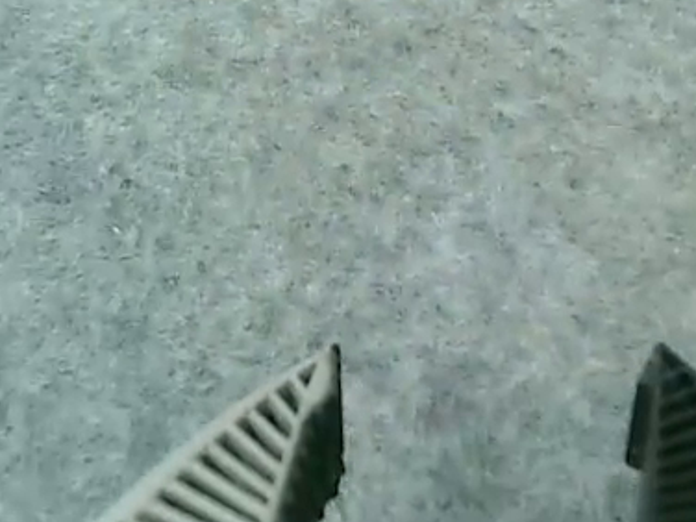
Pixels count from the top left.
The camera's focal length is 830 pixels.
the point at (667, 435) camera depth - 109mm
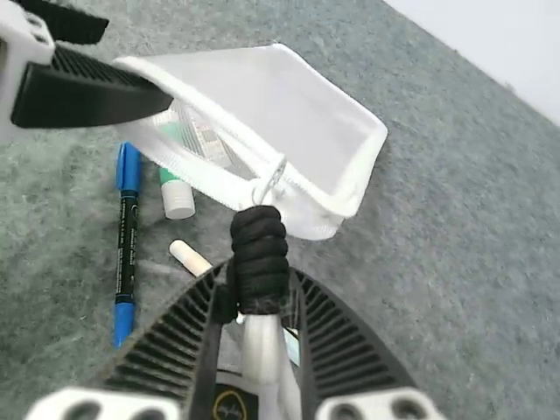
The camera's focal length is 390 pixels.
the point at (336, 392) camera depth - 81mm
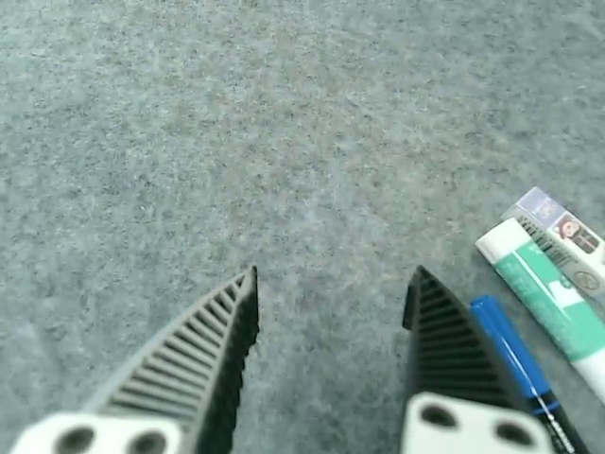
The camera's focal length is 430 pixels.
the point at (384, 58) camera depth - 233mm
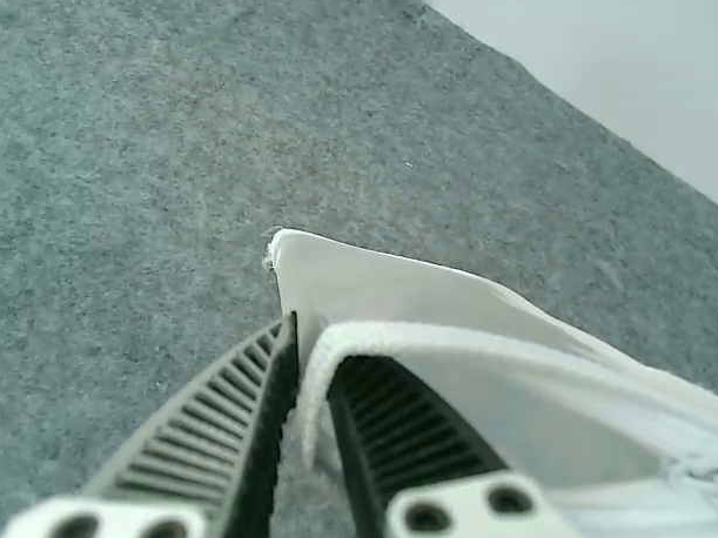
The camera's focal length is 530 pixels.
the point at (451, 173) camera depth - 357mm
